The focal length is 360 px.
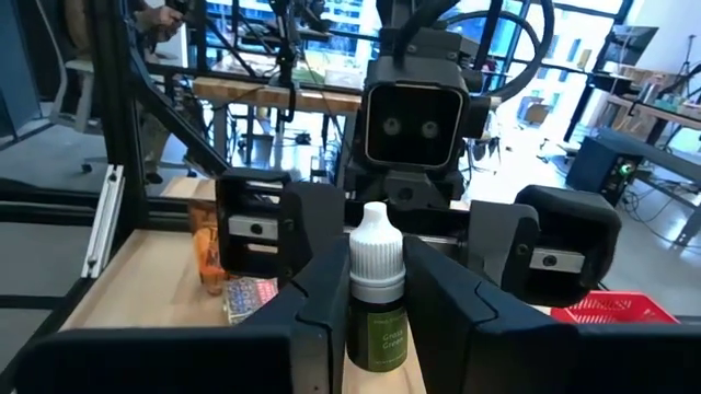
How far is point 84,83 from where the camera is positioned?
172.9 cm

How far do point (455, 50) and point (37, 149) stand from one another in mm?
3242

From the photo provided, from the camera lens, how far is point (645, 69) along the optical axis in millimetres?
3250

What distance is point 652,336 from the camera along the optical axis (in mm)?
36

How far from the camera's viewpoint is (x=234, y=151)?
9.088ft

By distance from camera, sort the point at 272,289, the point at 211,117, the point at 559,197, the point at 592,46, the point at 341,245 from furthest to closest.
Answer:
the point at 592,46
the point at 211,117
the point at 272,289
the point at 559,197
the point at 341,245

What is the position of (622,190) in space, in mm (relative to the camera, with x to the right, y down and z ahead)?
(2383, -35, 3079)

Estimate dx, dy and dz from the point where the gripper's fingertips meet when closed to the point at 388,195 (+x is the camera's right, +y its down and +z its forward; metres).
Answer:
(0.009, -0.018, 0.069)

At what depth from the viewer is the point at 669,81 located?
3.093 metres

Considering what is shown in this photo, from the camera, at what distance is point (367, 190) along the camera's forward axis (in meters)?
0.181

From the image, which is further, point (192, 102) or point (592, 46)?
point (592, 46)

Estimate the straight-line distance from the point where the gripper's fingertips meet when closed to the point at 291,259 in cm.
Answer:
5.9

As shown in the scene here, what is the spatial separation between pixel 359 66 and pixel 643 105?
2596 millimetres

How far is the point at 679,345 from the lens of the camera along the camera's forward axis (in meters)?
0.036

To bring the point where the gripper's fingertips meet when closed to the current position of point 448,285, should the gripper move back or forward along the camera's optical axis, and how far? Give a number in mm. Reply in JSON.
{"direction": "back", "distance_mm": 36}

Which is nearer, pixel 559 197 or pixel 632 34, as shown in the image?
pixel 559 197

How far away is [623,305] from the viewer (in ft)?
1.613

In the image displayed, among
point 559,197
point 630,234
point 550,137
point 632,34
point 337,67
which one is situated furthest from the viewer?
point 550,137

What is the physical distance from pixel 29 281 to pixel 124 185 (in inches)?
49.69

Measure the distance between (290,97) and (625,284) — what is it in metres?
2.248

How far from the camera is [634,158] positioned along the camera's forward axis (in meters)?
2.943

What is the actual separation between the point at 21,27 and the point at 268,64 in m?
2.413

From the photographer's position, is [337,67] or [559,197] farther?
[337,67]

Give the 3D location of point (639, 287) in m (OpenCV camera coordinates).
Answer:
(1.752, 0.558, 2.133)

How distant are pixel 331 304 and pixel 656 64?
4564mm

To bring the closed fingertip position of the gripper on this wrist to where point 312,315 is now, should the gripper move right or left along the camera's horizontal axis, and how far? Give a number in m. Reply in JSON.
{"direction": "left", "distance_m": 0.017}

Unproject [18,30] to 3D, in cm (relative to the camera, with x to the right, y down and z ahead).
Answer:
(-252.8, -126.0, 271.0)
